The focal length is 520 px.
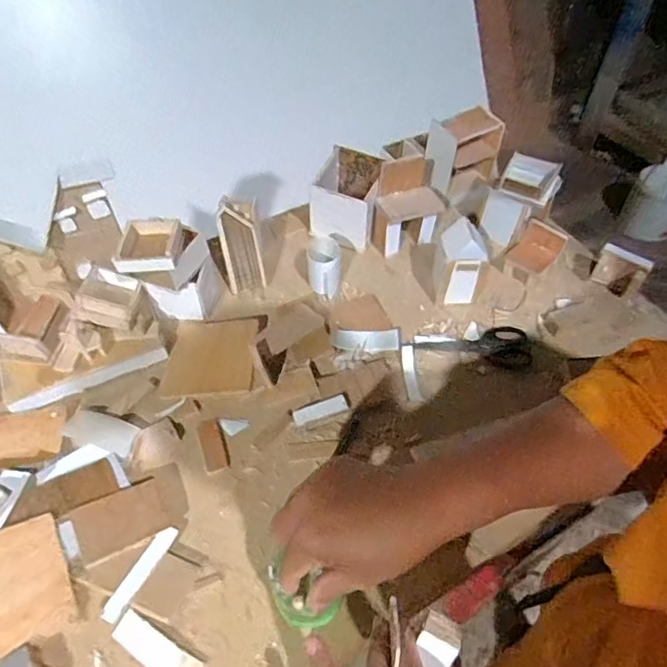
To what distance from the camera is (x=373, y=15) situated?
3.737ft

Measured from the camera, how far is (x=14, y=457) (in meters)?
0.518

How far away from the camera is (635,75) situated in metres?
1.958

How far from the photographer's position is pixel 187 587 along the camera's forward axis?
44.4 cm

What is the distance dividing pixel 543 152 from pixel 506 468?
2.367m

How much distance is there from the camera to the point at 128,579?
433 millimetres

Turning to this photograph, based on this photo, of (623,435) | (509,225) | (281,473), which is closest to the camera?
(623,435)

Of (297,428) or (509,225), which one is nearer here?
(297,428)

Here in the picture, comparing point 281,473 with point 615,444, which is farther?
point 281,473

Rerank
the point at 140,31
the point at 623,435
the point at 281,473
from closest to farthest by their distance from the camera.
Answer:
1. the point at 623,435
2. the point at 281,473
3. the point at 140,31

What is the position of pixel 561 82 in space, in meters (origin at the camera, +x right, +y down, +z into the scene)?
(0.897, -0.988, 2.073)

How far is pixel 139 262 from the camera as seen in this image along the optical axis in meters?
0.539

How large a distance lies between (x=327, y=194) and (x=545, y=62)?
161.0cm

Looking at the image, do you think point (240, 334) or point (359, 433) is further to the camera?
point (240, 334)

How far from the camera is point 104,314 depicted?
1.876ft

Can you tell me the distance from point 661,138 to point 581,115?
0.337 meters

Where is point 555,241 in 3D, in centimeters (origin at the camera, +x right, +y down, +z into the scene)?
(27.7, -11.4, 65.2)

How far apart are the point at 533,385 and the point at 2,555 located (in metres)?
0.530

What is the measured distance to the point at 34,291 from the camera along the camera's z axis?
60.3 cm

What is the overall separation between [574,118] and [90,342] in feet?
7.628

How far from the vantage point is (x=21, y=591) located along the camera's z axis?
429 mm

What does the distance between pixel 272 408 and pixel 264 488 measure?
0.087 metres

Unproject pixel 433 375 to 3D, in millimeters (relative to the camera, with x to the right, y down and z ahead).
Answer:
(111, 47, 582)
